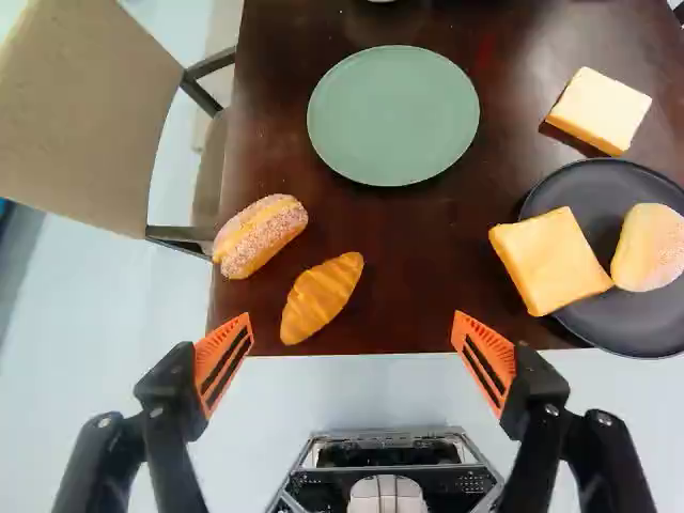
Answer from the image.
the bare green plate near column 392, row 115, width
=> 25.4 cm
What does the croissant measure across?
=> 6.6 cm
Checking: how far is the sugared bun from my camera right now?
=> 31.0 cm
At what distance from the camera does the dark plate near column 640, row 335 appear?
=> 28.7 cm
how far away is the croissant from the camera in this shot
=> 29.8 cm
